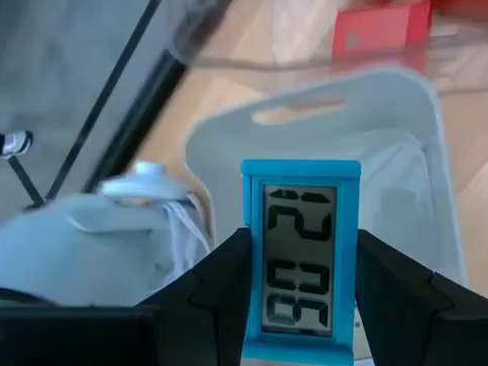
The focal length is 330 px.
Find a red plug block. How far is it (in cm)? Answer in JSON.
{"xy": [378, 28], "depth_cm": 19.6}
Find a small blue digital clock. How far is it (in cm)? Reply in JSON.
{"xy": [301, 192], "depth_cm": 9.5}
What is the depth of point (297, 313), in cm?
9.7
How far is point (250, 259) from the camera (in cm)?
9.4
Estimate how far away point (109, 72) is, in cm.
158.0
